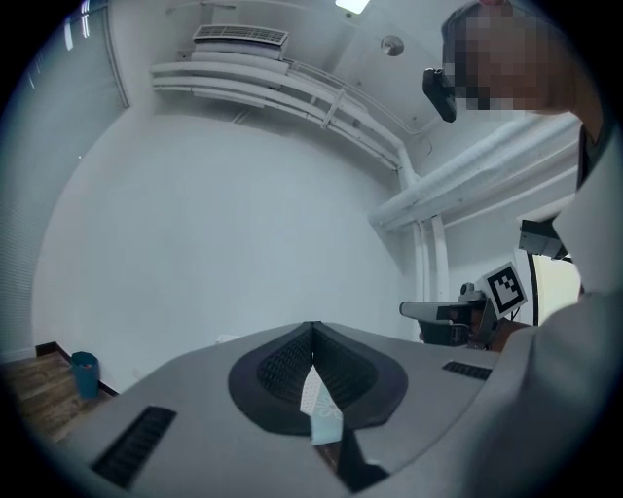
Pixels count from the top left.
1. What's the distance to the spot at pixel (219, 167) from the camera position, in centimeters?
Approx. 96.7 centimeters.
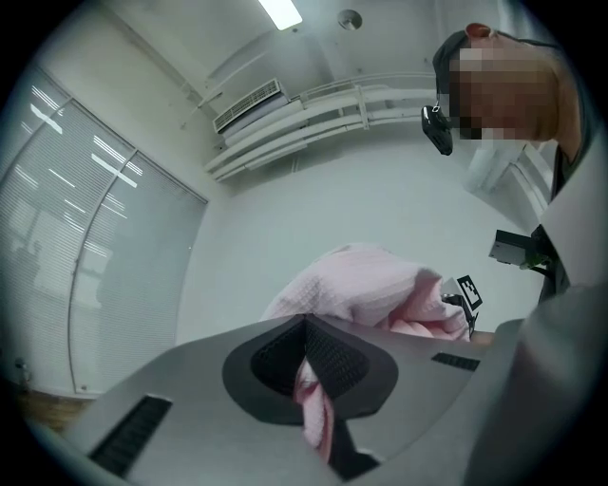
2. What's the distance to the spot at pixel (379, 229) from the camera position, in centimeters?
Approx. 94.9 centimeters.
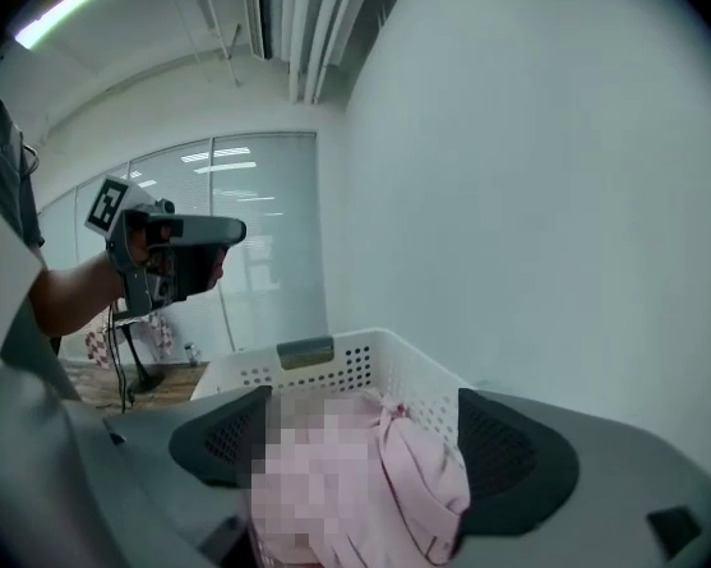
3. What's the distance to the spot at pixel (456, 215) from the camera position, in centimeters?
Approx. 55.5 centimeters.
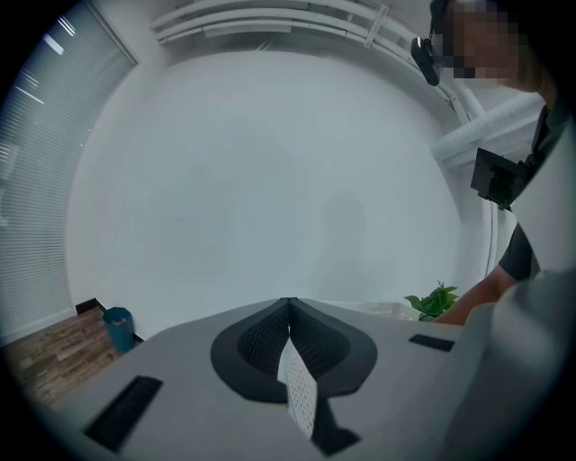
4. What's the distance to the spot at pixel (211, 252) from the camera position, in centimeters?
Approx. 61.1 centimeters.
